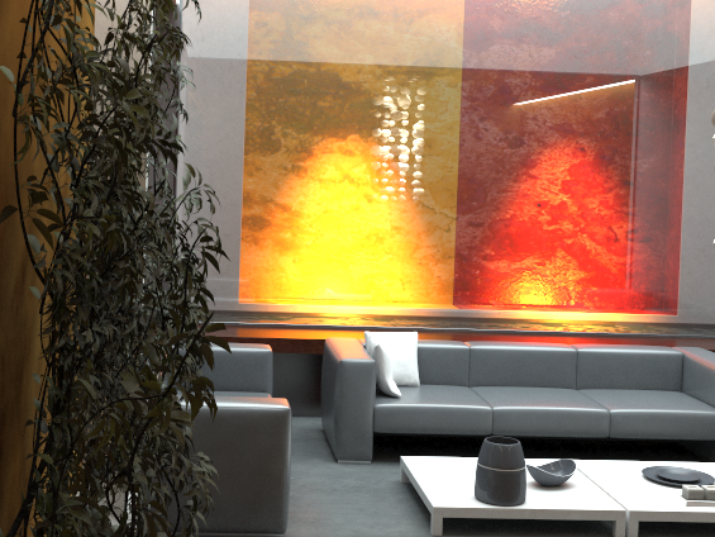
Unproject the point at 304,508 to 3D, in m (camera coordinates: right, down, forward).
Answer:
(-0.29, 1.30, 6.19)

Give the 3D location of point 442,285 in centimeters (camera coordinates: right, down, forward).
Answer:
(66, 13, 894)

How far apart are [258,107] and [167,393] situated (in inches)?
257

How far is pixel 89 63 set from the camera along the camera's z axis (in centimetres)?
266

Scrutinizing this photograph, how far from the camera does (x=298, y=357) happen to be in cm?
837

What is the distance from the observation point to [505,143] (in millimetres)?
8902

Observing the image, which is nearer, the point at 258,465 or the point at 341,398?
the point at 258,465

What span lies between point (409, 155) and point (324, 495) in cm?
327

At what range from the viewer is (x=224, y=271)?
8705 mm

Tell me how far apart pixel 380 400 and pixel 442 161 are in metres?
2.38

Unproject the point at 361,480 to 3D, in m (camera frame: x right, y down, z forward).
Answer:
(0.02, 1.26, 6.80)

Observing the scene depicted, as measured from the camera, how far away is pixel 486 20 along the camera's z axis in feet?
28.9

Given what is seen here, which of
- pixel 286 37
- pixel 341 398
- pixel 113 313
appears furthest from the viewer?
pixel 286 37

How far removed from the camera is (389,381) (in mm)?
7306

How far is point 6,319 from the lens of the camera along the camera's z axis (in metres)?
3.00

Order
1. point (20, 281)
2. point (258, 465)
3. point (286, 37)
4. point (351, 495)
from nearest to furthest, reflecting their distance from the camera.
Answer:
point (20, 281)
point (258, 465)
point (351, 495)
point (286, 37)

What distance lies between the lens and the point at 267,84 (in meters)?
8.61

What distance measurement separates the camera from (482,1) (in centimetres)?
877

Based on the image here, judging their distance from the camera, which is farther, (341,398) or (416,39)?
(416,39)

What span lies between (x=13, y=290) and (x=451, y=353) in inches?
200

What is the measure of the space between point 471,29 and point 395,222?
1.62 metres

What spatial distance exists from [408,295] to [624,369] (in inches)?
69.5
